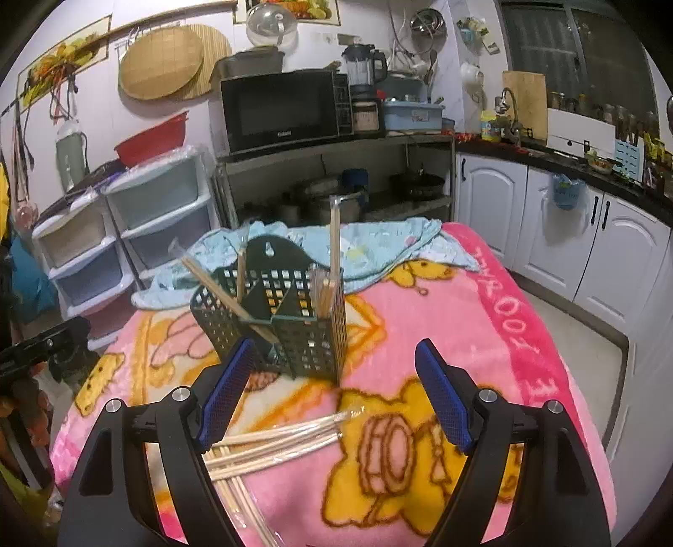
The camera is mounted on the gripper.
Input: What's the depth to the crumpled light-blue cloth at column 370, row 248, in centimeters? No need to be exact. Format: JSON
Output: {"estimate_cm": 52}
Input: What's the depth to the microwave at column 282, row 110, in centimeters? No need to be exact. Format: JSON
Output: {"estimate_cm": 69}
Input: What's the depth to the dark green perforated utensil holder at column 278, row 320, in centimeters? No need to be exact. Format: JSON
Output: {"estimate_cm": 25}
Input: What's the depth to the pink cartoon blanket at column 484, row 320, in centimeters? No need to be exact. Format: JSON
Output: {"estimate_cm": 34}
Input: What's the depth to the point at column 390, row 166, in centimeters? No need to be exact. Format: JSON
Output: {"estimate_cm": 145}
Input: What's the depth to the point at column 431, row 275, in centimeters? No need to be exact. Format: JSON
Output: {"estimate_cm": 46}
